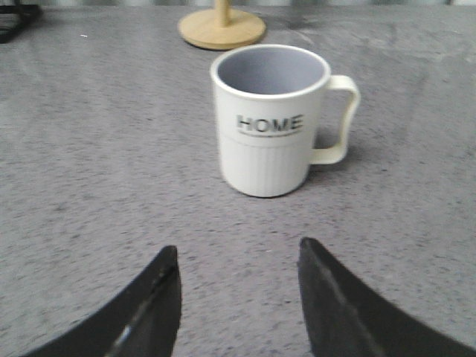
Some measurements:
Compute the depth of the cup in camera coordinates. 0.243 m
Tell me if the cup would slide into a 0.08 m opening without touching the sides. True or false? false
